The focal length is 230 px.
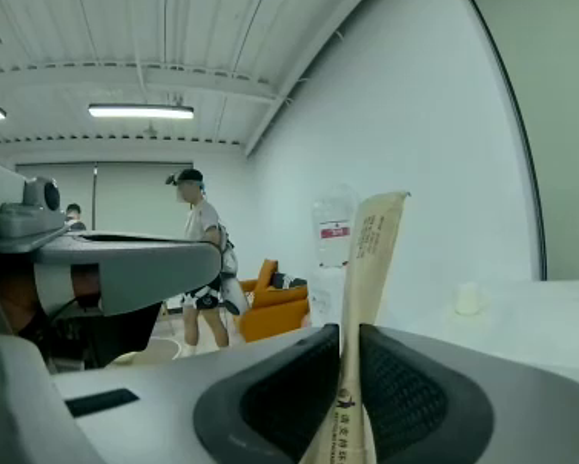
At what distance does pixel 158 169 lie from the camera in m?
3.912

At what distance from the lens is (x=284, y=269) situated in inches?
115.67

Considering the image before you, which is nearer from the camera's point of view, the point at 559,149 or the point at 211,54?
the point at 559,149

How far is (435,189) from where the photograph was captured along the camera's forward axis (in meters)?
0.926

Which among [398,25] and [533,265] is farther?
[398,25]

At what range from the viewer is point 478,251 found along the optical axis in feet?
2.437

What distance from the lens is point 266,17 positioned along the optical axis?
5.117 feet

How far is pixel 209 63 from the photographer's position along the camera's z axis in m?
2.142

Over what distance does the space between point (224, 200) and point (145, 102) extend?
1990 mm

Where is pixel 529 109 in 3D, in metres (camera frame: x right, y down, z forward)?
(0.999, -0.521, 0.571)

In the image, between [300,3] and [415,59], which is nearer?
[415,59]

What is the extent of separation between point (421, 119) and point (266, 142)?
2886mm

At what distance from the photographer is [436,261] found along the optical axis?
94.4 cm

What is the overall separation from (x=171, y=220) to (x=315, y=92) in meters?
3.179

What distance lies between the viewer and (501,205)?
0.639 m

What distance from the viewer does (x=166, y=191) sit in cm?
394.4

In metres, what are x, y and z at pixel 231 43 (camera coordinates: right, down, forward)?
(-0.657, -1.774, 1.872)

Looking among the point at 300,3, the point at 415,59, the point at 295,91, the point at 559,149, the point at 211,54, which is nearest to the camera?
the point at 559,149

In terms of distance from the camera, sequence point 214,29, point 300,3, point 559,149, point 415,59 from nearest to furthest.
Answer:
point 559,149, point 415,59, point 300,3, point 214,29

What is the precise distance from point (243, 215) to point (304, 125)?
7.574 feet

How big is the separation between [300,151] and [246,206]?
82.49 inches

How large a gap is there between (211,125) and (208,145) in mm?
630

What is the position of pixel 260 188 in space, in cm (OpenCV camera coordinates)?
(-50.0, -72.5, 390.6)
